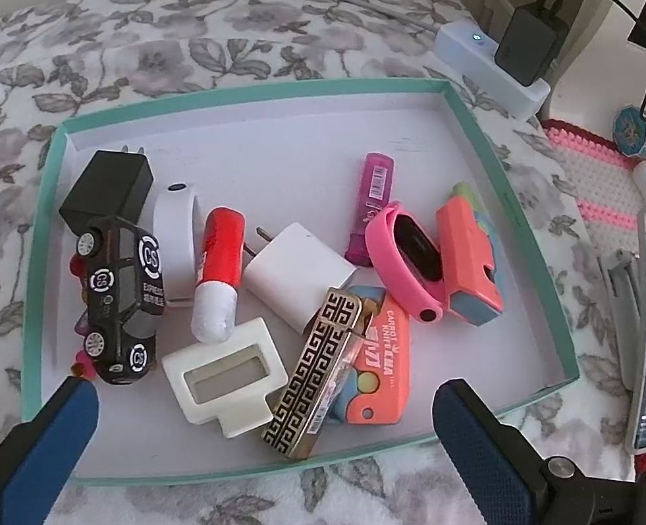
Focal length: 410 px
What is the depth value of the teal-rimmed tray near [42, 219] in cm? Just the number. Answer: 20
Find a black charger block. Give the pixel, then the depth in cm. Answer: [108, 189], 21 centimeters
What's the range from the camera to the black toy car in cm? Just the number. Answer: 15
